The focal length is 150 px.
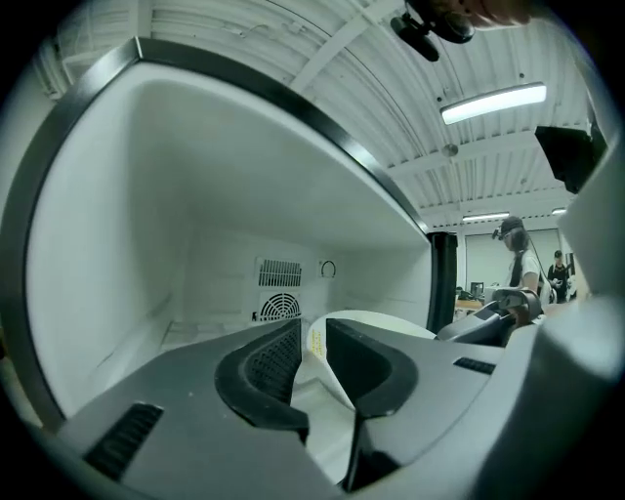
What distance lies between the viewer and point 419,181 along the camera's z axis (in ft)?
9.70

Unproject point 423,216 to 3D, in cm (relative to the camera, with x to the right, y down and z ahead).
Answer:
(393.3, -110.7, 445.5)

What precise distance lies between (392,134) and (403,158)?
2.312 ft

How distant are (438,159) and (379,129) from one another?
127.9cm

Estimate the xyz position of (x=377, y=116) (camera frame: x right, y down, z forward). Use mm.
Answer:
(955, -1922, 1634)

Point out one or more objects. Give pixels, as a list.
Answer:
- plate (376, 323)

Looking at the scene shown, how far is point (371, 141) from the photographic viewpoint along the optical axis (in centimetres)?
213.2

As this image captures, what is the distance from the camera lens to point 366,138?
2.07m

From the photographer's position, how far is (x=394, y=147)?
2.17 m

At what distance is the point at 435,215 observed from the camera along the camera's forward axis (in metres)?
4.30

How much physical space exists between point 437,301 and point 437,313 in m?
0.03

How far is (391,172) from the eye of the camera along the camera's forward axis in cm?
269.5

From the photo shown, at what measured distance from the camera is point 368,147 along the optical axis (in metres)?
2.22

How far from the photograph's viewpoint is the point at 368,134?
6.556 feet
